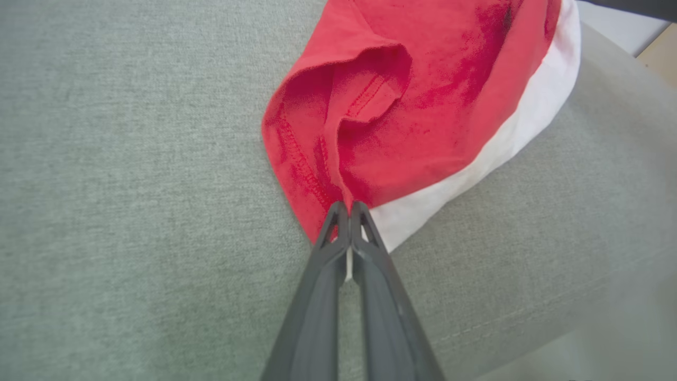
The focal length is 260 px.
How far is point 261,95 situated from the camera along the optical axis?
13.6 cm

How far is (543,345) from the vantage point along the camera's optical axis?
0.122 meters

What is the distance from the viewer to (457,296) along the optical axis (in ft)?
0.391

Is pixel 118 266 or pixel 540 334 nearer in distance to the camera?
pixel 118 266

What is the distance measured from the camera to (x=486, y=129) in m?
0.141

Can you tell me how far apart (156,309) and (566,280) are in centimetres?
20.0

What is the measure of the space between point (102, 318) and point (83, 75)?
114mm

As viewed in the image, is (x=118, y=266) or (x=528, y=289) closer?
(x=118, y=266)

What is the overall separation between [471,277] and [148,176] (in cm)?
15.3

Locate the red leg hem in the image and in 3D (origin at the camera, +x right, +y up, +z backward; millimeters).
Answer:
(328,159), at (-5, 20, -124)

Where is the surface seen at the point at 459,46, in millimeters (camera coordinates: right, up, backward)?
(82, 103, -169)

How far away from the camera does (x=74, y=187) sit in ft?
0.313

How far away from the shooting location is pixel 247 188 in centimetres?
11.2

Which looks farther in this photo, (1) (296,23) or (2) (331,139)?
(1) (296,23)

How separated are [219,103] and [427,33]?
0.142 metres

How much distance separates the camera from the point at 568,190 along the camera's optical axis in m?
0.171

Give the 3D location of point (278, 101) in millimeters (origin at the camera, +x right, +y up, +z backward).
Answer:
(-29, 50, -128)

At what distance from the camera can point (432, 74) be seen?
0.164 metres
